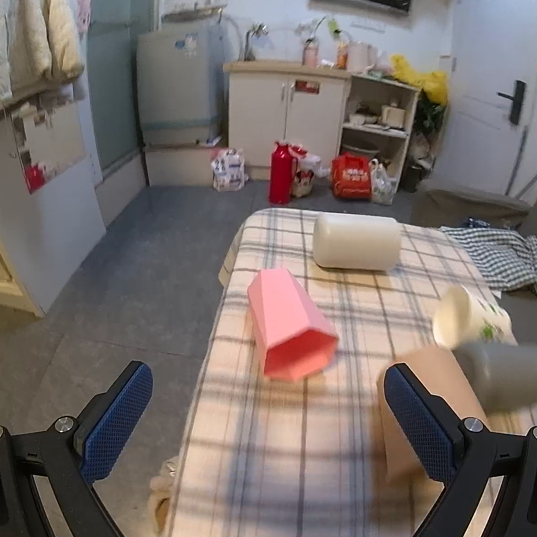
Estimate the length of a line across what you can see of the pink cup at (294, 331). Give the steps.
Physical size ≈ 10.7 cm
Endpoints: (280, 268), (305, 377)
Size in pixels = sqrt((305 - 280)^2 + (377 - 268)^2) = 112 px
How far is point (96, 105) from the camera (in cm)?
103.8
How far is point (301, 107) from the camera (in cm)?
145.8
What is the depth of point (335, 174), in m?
1.63
